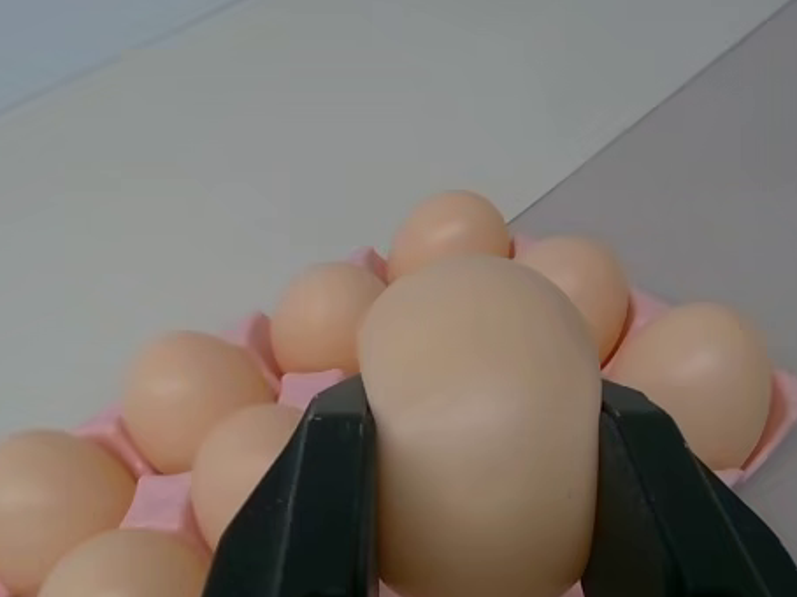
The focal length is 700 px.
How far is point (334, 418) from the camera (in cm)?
8.0
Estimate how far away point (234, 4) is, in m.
0.53
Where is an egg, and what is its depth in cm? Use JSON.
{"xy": [696, 359], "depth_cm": 16.4}
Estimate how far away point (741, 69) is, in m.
0.34
